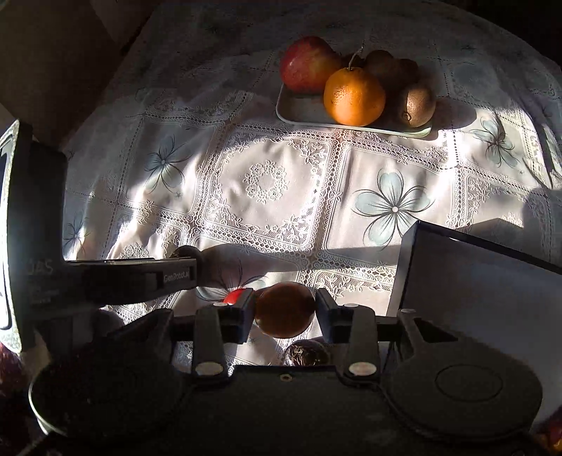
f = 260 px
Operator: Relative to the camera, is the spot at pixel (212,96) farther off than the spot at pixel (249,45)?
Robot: no
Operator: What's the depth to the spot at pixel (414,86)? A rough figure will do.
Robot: 23 cm
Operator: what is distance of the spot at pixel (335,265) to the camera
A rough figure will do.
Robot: 24 cm
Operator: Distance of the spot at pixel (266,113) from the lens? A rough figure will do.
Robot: 28 cm
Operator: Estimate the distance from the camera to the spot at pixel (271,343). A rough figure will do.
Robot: 22 cm
